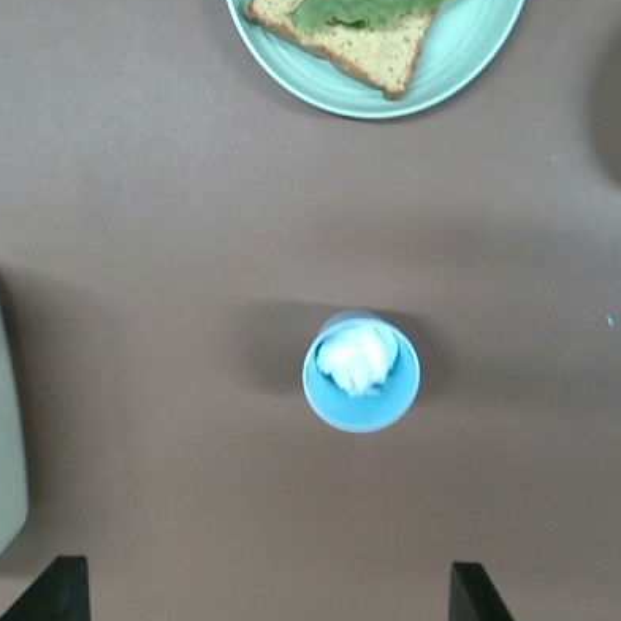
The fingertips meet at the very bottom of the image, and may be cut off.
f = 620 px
Question: In the end effector's frame, what displacement reaches the cup seen at 352,412 in cm? No need to be exact. Digits only. Count right and down and forward as positive.
Answer: (4, 0, 27)

Question: left or right for the green plate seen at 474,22
Answer: right

Question: How far is it, along the gripper's heading, from the fingertips to the green plate in cm? No need to be exact. Digits only.
Answer: 27

Question: Up or down, in the image from the gripper's camera, to point the fingers at the green plate?
Answer: up

